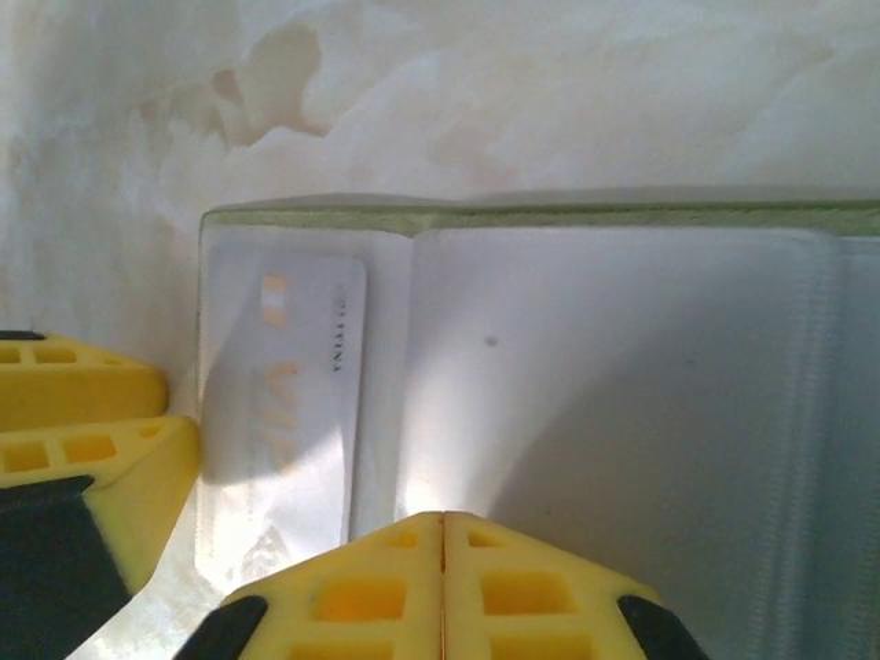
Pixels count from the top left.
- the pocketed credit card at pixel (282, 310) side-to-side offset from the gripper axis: left: 1.5 in
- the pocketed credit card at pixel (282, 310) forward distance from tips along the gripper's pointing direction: 1.9 in
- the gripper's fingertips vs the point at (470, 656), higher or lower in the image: higher
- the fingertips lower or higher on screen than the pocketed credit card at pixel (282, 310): lower
